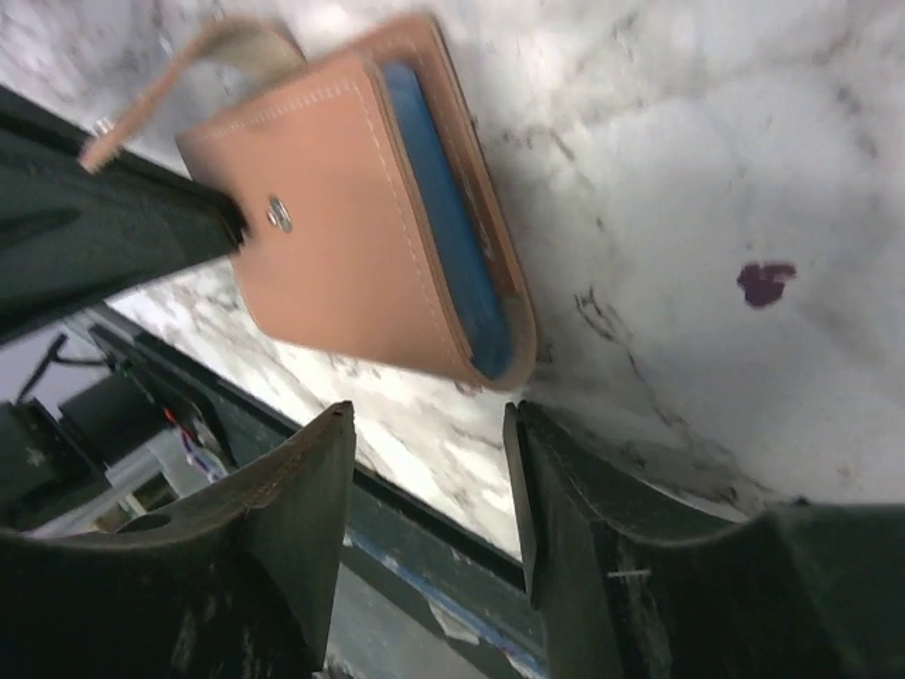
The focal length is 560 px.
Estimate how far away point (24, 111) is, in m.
0.134
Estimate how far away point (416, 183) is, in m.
0.099
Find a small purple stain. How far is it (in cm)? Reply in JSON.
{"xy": [761, 282], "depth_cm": 8.9}
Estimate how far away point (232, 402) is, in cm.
35.8
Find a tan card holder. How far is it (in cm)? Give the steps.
Location: (337, 262)
Edge pixels: (198, 37), (536, 348)
Span in pixels = √((536 - 198)² + (348 - 37)²) = 459 px
Real span ≈ 10.2 cm
Depth = focal length × real span / span in pixels = 560 × 10.2 / 459 = 12.4 cm
